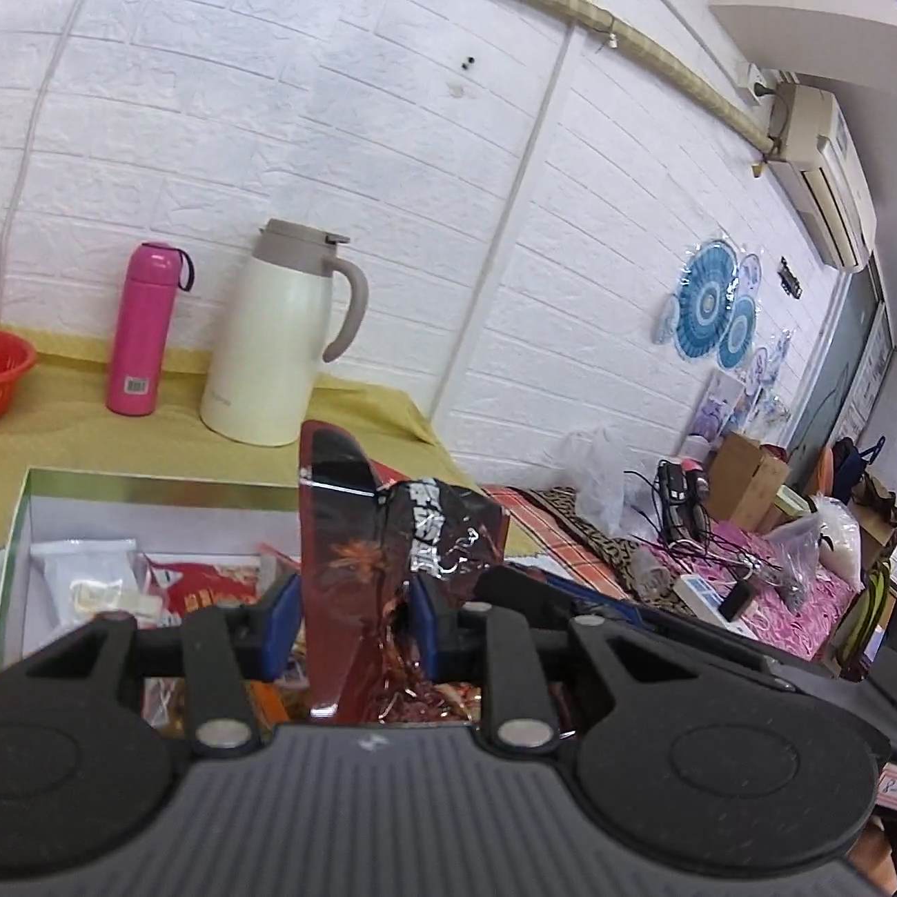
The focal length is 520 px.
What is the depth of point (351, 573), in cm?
16.3
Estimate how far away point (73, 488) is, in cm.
30.7
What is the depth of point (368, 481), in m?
0.186
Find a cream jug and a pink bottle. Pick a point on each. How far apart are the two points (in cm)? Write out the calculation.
Cream jug: pixel (277, 337), depth ≈ 55.1 cm
Pink bottle: pixel (144, 330), depth ≈ 51.9 cm
Gap in the image plane ≈ 15.0 cm
Depth gap = 55.1 − 51.9 = 3.2 cm
Distance = √(gap in the image plane² + depth gap²) = √(15.0² + 3.2²) = 15.3 cm
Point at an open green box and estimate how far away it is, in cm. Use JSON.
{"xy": [16, 525], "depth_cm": 24.8}
